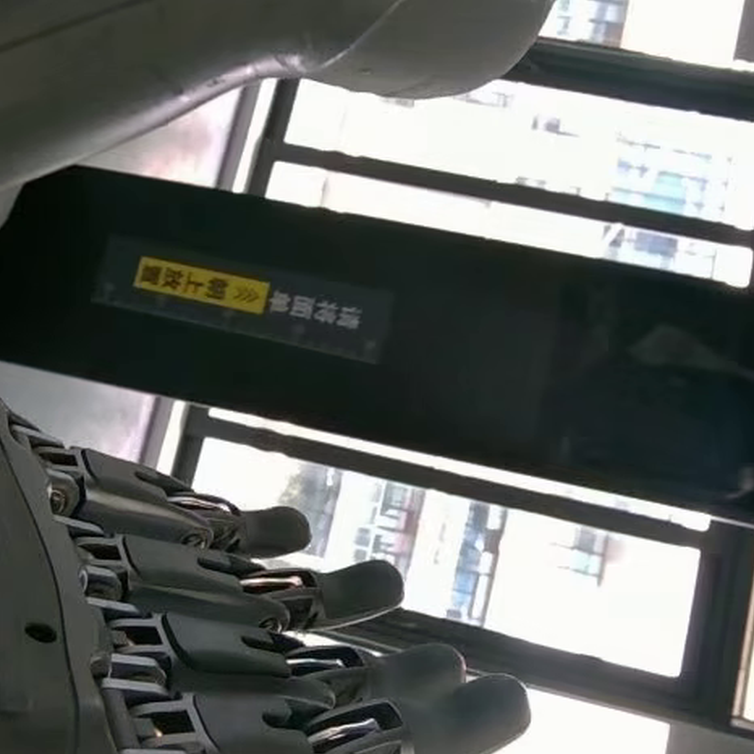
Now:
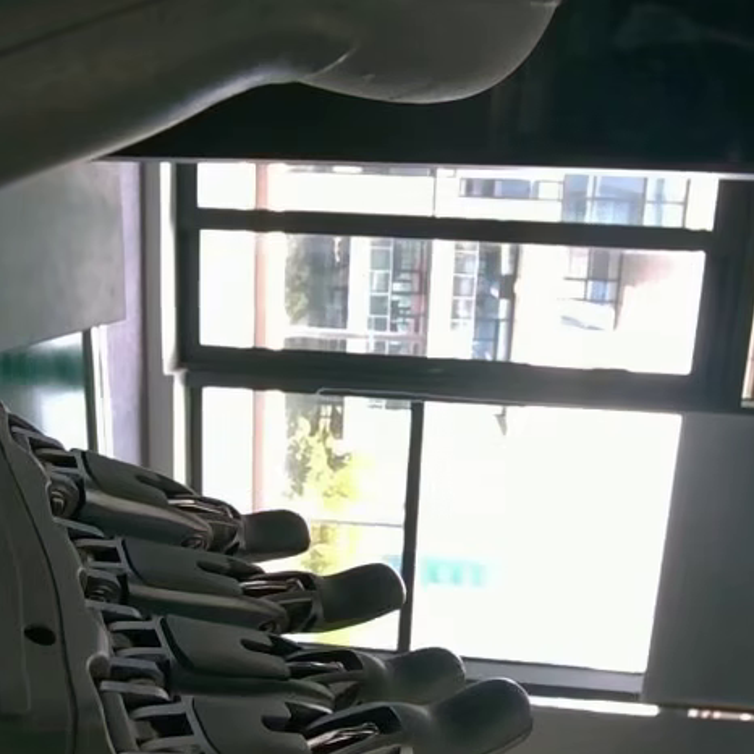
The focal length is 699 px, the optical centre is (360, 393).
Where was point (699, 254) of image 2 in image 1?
[692, 550]
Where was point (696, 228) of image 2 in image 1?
[686, 526]
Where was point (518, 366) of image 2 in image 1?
[492, 635]
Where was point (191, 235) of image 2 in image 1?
[196, 440]
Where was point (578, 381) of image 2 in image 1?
[559, 662]
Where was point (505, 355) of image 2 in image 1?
[482, 610]
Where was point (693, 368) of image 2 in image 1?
[682, 671]
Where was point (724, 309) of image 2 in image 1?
[714, 612]
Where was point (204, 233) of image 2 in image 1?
[208, 441]
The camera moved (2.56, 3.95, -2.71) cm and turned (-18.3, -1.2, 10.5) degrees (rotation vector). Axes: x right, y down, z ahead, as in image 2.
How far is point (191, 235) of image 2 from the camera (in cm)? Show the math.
Same point in image 1: (196, 440)
Lens distortion: small
Without the rotation = (196, 440) rotated by (18.3, 1.2, -10.5) degrees = (198, 243)
Parallax in y = 243 - 235 = 8 px, too small to triangulate
Depth by eye ~ 275.7 cm
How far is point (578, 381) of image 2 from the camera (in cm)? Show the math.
Same point in image 1: (559, 662)
Lens distortion: small
Without the rotation = (559, 662) rotated by (18.3, 1.2, -10.5) degrees = (586, 390)
Parallax in y = 390 - 381 = 9 px, too small to triangulate
Depth by eye ~ 263.0 cm
